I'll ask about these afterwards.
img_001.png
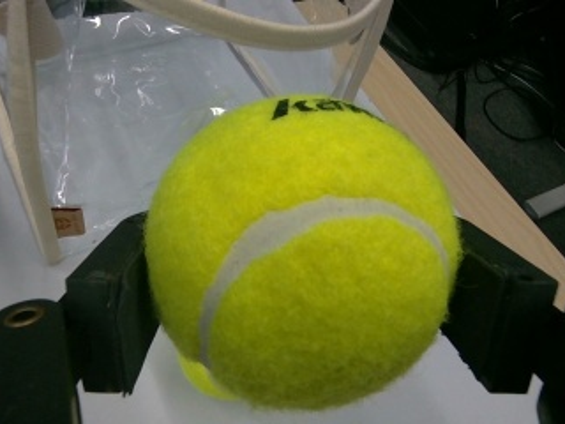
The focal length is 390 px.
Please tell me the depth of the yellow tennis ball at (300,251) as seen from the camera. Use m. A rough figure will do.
Around 0.06 meters
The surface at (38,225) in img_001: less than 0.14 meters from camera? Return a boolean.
False
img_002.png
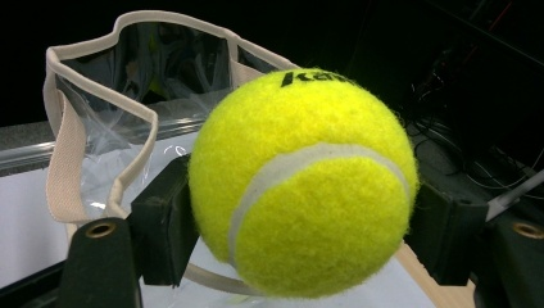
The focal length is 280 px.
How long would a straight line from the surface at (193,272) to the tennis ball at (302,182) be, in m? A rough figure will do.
Around 0.09 meters
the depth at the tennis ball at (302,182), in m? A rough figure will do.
Around 0.06 meters
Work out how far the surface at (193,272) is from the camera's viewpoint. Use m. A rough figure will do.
Around 0.12 meters
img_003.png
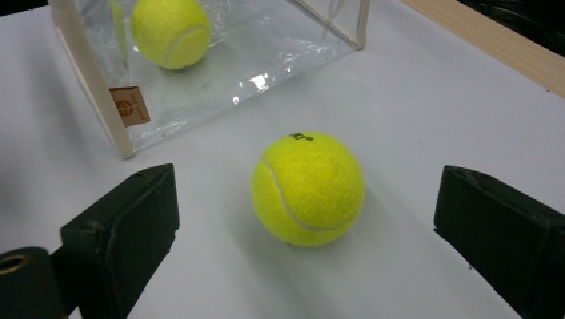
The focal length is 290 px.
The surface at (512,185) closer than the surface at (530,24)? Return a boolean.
True
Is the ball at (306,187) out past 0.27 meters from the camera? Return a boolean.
False
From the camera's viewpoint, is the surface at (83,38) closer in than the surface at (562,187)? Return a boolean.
True
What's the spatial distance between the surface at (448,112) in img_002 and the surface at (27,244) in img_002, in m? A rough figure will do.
Around 2.01 meters
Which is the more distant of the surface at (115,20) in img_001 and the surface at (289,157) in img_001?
The surface at (115,20) in img_001
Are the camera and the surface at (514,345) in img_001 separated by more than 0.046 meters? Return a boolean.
True
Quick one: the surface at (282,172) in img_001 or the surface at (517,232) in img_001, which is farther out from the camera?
The surface at (517,232) in img_001
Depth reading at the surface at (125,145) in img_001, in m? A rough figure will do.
Around 0.33 meters
